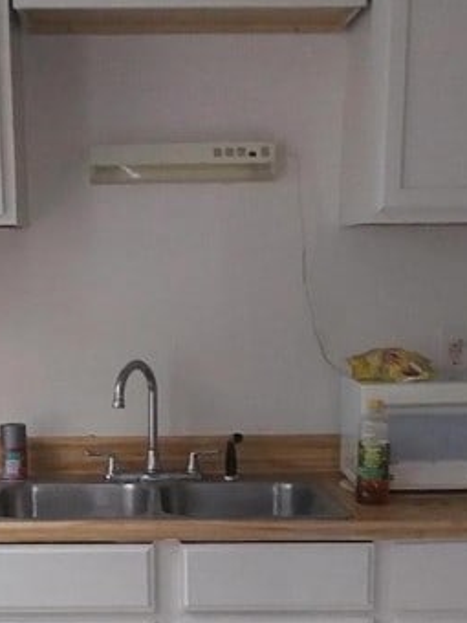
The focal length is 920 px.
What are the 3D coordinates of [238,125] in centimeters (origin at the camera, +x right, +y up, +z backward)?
(1, 47, -251)

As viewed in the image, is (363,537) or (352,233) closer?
(363,537)

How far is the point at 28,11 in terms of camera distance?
224 centimetres

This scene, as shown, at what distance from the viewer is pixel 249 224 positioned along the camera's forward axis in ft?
8.26

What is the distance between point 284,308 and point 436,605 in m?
0.91

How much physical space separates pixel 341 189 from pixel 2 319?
957 millimetres

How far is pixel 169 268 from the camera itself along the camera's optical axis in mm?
2500

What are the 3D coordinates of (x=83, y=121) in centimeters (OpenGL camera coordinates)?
(-39, 48, -247)

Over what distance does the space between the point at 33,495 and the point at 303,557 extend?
30.1 inches

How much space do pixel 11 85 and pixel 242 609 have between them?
4.23ft

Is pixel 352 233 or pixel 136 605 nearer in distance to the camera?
pixel 136 605

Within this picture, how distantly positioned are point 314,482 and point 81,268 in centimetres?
83

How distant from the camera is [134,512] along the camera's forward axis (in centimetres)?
231

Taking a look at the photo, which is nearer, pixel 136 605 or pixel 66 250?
pixel 136 605

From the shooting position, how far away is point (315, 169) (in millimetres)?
2531

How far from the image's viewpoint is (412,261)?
256 cm

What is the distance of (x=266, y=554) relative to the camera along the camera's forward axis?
1.91 meters

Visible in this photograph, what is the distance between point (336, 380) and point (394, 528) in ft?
2.22

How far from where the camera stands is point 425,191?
2.24m

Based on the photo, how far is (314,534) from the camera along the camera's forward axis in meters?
1.91

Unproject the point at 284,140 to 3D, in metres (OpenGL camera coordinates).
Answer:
(0.13, 0.43, -2.52)
